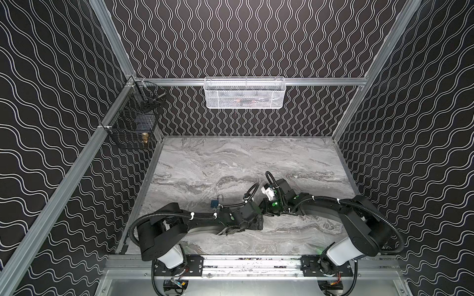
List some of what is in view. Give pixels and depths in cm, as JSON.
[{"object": "aluminium base rail", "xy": [213, 268], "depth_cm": 76.8}, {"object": "brass padlock in basket", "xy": [145, 135], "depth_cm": 82.6}]
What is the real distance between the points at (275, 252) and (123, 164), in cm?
80.4
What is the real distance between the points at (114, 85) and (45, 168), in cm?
46.2
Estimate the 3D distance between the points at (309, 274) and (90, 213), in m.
0.877
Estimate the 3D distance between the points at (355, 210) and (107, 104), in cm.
98.1
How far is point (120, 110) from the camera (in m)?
0.790
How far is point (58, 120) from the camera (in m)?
1.054
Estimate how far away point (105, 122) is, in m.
0.730
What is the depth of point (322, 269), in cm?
73.5
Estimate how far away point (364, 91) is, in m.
0.964
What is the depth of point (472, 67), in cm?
51.1
